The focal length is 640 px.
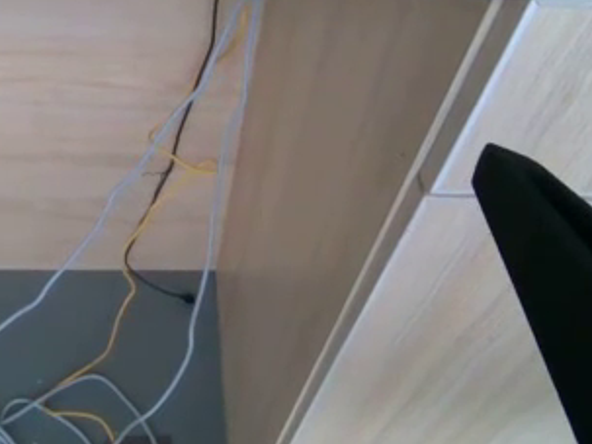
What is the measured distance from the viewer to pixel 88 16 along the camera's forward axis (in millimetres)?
824

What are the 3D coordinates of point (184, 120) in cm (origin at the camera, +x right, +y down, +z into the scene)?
(-17.5, -15.7, 98.2)

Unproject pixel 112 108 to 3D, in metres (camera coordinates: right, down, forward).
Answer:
(-0.283, -0.173, 0.949)

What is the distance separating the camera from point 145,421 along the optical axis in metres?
1.105

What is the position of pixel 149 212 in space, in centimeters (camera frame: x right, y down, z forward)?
(-26.8, -1.6, 114.1)

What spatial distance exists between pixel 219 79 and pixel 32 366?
631 mm

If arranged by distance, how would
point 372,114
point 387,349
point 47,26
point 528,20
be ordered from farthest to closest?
point 47,26, point 387,349, point 372,114, point 528,20

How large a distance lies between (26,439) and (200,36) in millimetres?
733

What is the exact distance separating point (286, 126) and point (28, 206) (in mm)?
602

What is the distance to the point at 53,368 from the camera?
1.126m

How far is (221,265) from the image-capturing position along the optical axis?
3.939 feet

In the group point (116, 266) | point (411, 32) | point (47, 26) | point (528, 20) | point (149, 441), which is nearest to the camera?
point (528, 20)

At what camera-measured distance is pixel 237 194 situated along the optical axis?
1025 millimetres

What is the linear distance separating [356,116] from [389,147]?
0.072m

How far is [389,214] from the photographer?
1.395 ft

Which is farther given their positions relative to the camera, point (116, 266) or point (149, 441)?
point (116, 266)

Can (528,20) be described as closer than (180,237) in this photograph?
Yes

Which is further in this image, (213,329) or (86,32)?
(213,329)

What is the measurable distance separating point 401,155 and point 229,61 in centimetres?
55.5

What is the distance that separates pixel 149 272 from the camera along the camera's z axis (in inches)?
50.07

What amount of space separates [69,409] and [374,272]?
0.827 meters

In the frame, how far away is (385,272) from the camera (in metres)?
0.453

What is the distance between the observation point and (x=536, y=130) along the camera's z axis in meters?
0.359
